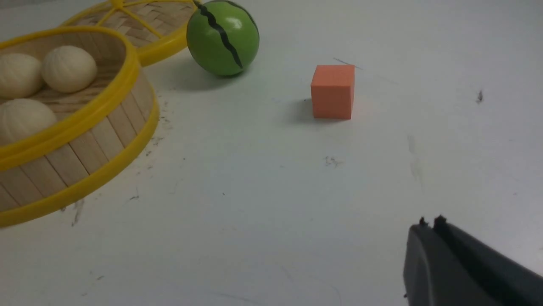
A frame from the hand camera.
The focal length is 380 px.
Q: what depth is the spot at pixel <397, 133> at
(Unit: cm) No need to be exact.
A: Approximately 33 cm.
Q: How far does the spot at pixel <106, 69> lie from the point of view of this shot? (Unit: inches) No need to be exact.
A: Approximately 17 in.
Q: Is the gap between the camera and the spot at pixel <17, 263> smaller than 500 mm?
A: Yes.
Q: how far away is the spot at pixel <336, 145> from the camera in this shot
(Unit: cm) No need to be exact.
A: Approximately 33 cm.
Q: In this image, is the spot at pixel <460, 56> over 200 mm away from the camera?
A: Yes.
